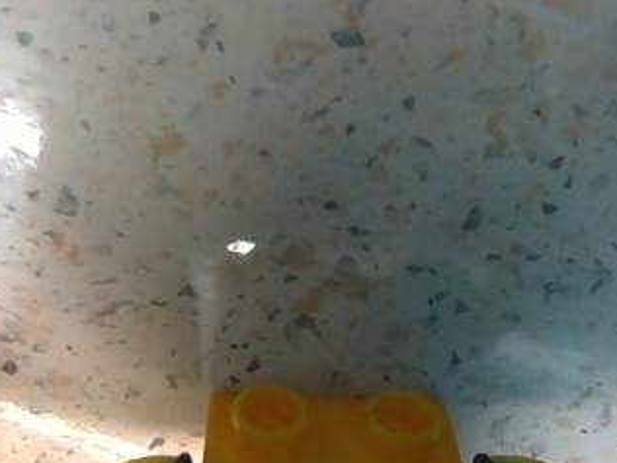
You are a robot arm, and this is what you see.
1. What's the distance from my viewpoint to the speckled counter @ (475, 26) in centimetres? No need to be exact. Tell me briefly.
Depth: 8 cm.
2. What's the distance from my viewpoint to point (4, 180) in centimetres? No need to be exact. Tell me briefly.
Depth: 8 cm.
3. What's the distance from my viewpoint to point (424, 288) in centimetres? No need to be exact. Tell me briefly.
Depth: 9 cm.
4. What's the distance from my viewpoint to point (311, 22) in centimetres? No need to be exact. Tell me briefly.
Depth: 8 cm.
5. What's the distance from my viewpoint to point (516, 424) in centimetres? No need to be exact. Tell me briefly.
Depth: 11 cm.
6. What's the distance from my viewpoint to point (301, 387) in centimetres? No need to be exact. Tell me briefly.
Depth: 10 cm.
